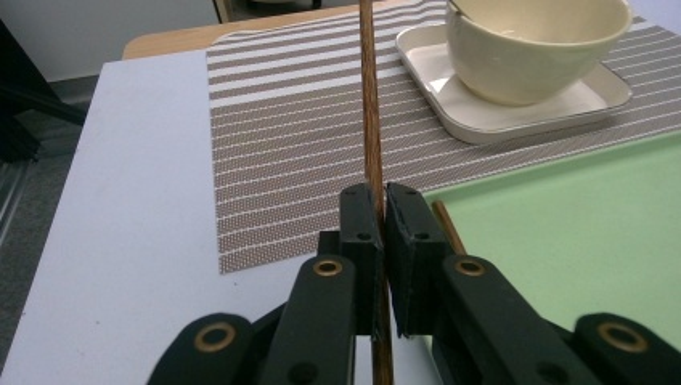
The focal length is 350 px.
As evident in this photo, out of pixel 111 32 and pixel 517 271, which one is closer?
pixel 517 271

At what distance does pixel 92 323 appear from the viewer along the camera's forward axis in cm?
17.5

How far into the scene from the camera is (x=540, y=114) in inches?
10.45

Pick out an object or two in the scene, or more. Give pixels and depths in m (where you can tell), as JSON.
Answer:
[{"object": "green tray", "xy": [562, 217], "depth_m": 0.207}, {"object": "thin brown chopstick", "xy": [370, 113]}, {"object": "striped placemat", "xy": [289, 137], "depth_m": 0.259}]

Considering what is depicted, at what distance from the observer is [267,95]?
29.2 centimetres

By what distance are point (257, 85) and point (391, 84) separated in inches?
4.52

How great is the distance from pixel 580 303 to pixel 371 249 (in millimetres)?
158

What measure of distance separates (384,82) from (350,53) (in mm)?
56

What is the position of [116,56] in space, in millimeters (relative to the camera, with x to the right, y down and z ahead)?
(-814, -492, 1252)

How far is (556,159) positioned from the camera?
0.24m

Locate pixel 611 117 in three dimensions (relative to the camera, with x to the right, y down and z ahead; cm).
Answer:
(20.7, -5.7, 26.5)

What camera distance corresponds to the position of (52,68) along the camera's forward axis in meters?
1.22

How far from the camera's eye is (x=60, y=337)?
0.562 ft

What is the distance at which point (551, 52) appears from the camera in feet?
0.69

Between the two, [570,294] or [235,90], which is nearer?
[570,294]

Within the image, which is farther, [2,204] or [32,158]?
[32,158]

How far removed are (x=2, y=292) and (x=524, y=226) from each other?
114.4 centimetres

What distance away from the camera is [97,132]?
269mm
